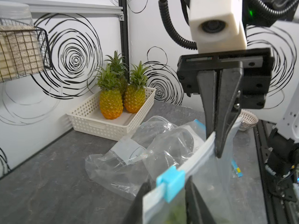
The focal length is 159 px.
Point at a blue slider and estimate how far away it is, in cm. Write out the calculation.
Position in the image: (170, 183)
Edges: (163, 173), (179, 190)
Span in the image = sqrt((179 - 163)^2 + (190 - 173)^2) = 23 px
Actual span: about 1.2 cm
Distance from the camera = focal length * actual span / span in the image = 159 * 1.2 / 23 = 8.3 cm
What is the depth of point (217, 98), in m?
0.159
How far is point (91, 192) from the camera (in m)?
0.431
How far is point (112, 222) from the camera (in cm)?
37.4
